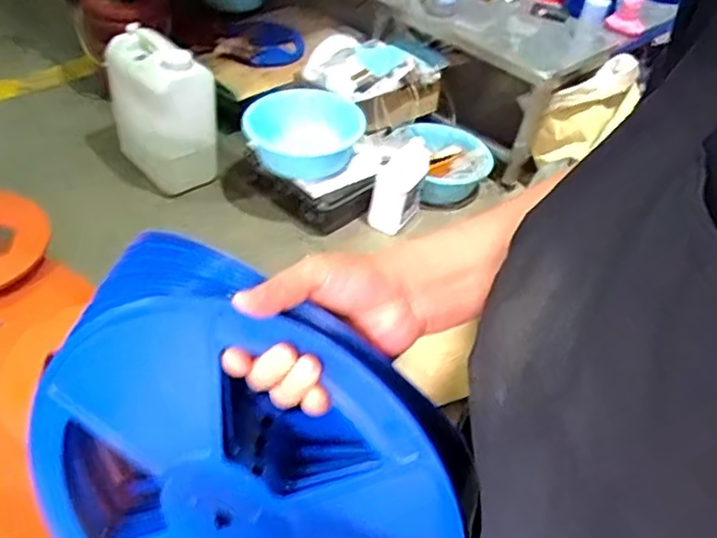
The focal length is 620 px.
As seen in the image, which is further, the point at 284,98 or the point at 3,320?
the point at 284,98

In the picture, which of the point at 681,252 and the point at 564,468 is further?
the point at 564,468

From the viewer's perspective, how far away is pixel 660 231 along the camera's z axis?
22.7 cm

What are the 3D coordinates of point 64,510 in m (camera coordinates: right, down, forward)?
(-0.217, 0.178, 0.445)

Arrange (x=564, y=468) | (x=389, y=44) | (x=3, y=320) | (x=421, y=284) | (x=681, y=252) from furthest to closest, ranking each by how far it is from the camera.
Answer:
(x=389, y=44), (x=3, y=320), (x=421, y=284), (x=564, y=468), (x=681, y=252)

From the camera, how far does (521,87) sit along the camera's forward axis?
95.06 inches

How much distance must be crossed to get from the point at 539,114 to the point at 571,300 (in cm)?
177.3

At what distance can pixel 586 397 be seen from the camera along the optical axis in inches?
9.10

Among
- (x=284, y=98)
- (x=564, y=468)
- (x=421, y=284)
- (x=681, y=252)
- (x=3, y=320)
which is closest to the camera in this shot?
(x=681, y=252)

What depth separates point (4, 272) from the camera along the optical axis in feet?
3.128

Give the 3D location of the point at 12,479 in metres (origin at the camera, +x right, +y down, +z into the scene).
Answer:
(-0.445, 0.271, 0.772)

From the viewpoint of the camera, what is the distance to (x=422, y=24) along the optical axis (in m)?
1.949

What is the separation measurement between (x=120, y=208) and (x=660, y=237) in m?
1.782

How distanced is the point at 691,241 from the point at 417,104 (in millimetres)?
1847

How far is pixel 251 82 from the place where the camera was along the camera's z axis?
77.46 inches

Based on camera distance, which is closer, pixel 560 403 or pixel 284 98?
pixel 560 403

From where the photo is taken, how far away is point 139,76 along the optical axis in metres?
1.578

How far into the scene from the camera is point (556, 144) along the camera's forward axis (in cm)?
192.6

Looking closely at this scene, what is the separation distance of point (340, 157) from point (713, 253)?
1608 mm

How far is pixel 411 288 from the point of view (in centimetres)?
39.9

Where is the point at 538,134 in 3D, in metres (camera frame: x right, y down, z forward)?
(0.563, -0.423, 1.995)

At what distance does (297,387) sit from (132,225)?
1.632m

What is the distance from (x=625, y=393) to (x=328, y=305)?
202mm
